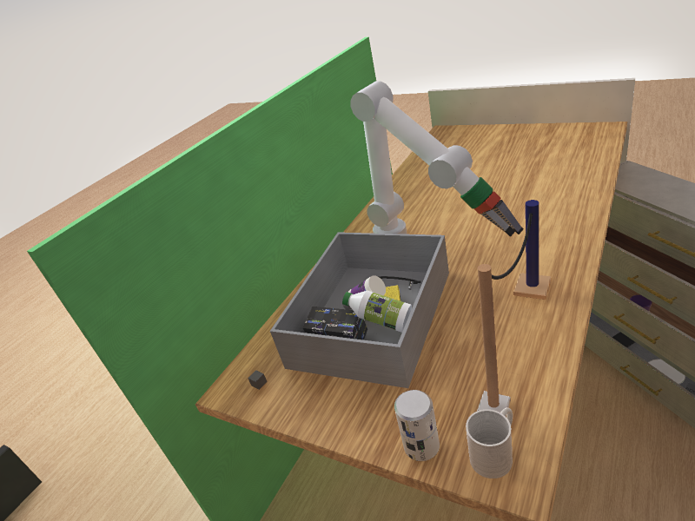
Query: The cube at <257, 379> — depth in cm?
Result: 112.1
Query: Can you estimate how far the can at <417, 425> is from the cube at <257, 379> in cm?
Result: 42.3
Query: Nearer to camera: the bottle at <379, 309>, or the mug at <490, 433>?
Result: mug
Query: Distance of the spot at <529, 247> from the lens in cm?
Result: 114.0
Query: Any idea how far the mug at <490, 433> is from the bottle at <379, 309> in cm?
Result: 33.6
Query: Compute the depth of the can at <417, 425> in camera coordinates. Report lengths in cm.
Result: 84.2
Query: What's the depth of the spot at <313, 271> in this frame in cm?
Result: 126.1
